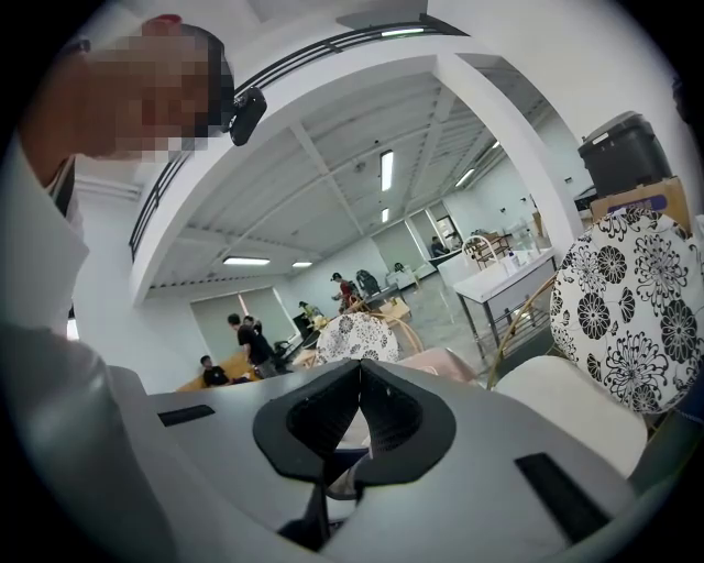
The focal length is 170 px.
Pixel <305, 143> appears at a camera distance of 1.37 m.
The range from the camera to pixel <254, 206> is 2.11 m.
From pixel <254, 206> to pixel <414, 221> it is 4.62 m.
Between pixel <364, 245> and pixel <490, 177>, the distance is 4.72 m.
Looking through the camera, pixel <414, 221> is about 5.15 m away.
